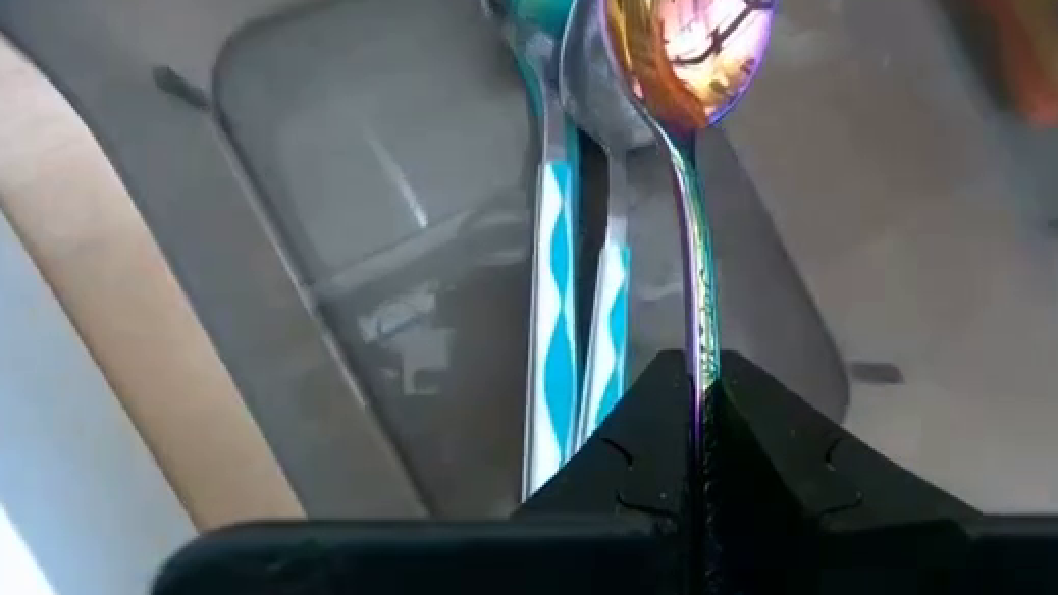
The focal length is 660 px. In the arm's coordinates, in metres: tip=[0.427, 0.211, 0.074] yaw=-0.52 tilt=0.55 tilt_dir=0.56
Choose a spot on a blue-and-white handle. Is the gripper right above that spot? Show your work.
Blue-and-white handle: pixel (553, 272)
Spot straight below the gripper: (616, 364)
Offset right in the picture: about -0.015 m
Offset up in the picture: about 0.022 m
Picture right, in the arm's axes = (cos(yaw), sin(yaw)) = (cos(-0.52), sin(-0.52)) = (0.868, -0.497)
Picture up, in the arm's axes = (-sin(yaw), cos(yaw)) = (0.497, 0.868)
Move = offset right * picture right + offset up * picture up = -0.015 * (0.868, -0.497) + 0.022 * (0.497, 0.868) = (-0.002, 0.027) m
New position = tip + move = (0.427, 0.211) + (-0.002, 0.027) = (0.425, 0.238) m
Distance to move = sqrt((-0.002)^2 + 0.027^2) = 0.027 m
Lined up (within 0.02 m)? 0.027 >= 0.02, so no
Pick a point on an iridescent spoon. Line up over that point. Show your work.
Iridescent spoon: pixel (685, 7)
Spot straight below the gripper: (616, 364)
Offset right in the picture: about -0.003 m
Offset up in the picture: about 0.061 m
Picture right, in the arm's axes = (cos(yaw), sin(yaw)) = (cos(-0.52), sin(-0.52)) = (0.868, -0.497)
Picture up, in the arm's axes = (-sin(yaw), cos(yaw)) = (0.497, 0.868)
Move = offset right * picture right + offset up * picture up = -0.003 * (0.868, -0.497) + 0.061 * (0.497, 0.868) = (0.028, 0.054) m
New position = tip + move = (0.427, 0.211) + (0.028, 0.054) = (0.455, 0.265) m
Distance to move = sqrt(0.028^2 + 0.054^2) = 0.061 m
Lined up already (within 0.02 m)? 0.061 >= 0.02, so no
